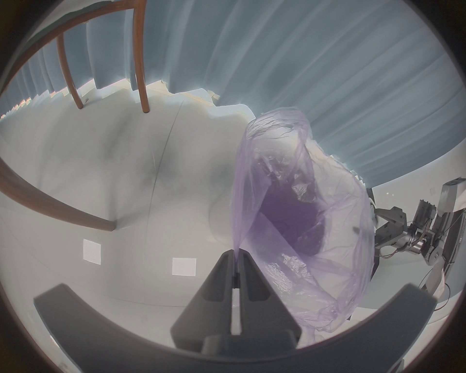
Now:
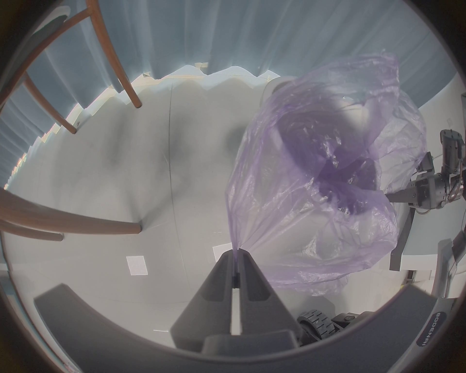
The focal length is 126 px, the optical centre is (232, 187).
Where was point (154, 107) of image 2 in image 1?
[159, 118]
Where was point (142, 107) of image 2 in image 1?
[149, 114]
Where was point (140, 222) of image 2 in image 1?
[115, 221]
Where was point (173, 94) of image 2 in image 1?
[180, 111]
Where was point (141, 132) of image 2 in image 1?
[140, 138]
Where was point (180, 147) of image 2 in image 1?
[170, 166]
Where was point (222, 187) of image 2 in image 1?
[195, 213]
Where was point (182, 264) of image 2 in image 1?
[142, 270]
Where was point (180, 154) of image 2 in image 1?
[167, 173]
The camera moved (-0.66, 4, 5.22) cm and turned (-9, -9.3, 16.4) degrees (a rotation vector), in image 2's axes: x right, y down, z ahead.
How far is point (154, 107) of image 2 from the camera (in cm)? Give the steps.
Match in image 1: (159, 118)
Lens distortion: too large to triangulate
Estimated depth ≈ 36.6 cm
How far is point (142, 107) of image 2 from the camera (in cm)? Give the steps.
Match in image 1: (149, 114)
Lens distortion: too large to triangulate
Estimated depth ≈ 35.8 cm
